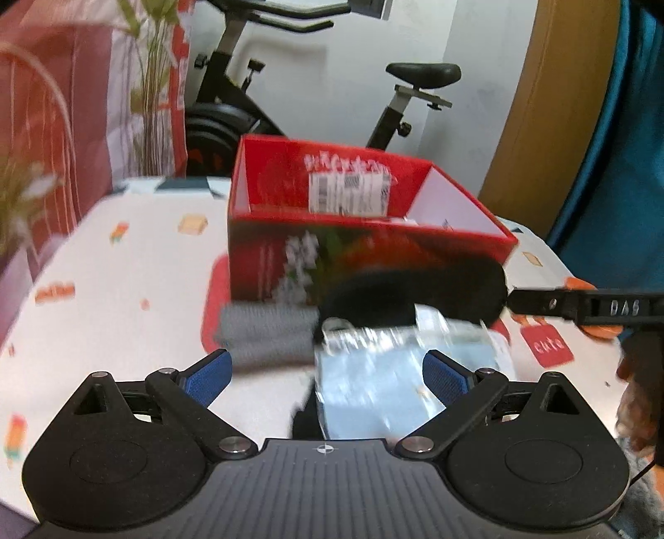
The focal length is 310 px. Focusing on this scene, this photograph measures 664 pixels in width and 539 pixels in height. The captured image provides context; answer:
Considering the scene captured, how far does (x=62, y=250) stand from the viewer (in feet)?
1.061

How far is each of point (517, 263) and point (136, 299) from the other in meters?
0.636

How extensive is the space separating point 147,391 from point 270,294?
203 millimetres

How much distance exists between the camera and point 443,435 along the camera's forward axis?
62 millimetres

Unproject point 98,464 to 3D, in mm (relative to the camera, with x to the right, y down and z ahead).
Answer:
(-47, 38, 42)

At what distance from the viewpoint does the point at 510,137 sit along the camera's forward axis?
0.667 m

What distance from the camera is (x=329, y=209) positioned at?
0.481m

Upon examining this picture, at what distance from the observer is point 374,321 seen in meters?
0.262

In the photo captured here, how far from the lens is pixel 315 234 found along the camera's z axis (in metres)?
0.250

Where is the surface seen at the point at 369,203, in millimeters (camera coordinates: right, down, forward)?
(68, -122, 487)

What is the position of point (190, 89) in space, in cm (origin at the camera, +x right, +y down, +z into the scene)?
(-44.0, -61.3, 79.6)

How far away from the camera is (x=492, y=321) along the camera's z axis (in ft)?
1.054

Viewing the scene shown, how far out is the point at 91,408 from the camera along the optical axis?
0.070 m

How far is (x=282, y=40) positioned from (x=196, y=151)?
21.88 inches

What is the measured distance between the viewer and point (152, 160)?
60.5 centimetres

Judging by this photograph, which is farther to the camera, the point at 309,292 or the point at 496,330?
the point at 496,330

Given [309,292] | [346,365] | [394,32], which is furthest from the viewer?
[394,32]

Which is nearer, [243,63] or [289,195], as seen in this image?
[289,195]

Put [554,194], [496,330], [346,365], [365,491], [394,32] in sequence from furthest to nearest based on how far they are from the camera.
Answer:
[394,32] > [554,194] > [496,330] > [346,365] > [365,491]

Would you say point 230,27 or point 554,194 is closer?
point 230,27

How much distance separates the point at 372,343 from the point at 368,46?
3.941 feet

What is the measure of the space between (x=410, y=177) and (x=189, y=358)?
411 mm

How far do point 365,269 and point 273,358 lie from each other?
11.3cm
